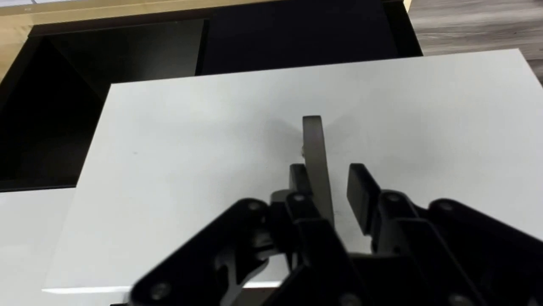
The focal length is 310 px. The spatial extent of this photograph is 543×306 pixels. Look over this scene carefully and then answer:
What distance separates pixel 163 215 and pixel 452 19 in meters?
2.070

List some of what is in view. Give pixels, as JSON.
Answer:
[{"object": "angular grey metal bar handle", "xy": [314, 142]}]

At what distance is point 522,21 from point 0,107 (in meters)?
2.378

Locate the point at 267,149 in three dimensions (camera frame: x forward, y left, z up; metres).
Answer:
(0.224, 0.004, 0.003)

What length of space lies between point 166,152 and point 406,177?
0.169 m

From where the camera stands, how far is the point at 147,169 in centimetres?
22.4

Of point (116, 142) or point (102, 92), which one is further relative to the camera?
point (102, 92)

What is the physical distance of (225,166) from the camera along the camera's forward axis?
219mm

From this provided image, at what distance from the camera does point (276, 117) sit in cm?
23.8

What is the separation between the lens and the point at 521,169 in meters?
0.197

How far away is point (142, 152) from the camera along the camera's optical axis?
0.233 meters

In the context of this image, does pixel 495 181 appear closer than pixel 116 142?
Yes

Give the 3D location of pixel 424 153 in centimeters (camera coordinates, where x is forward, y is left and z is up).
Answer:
(21.0, -10.2, 0.0)

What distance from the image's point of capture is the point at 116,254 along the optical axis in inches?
7.55

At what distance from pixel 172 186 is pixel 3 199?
0.399 m

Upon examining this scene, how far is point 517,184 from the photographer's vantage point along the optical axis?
0.191 meters

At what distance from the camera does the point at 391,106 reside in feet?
0.767

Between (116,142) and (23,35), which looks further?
(23,35)
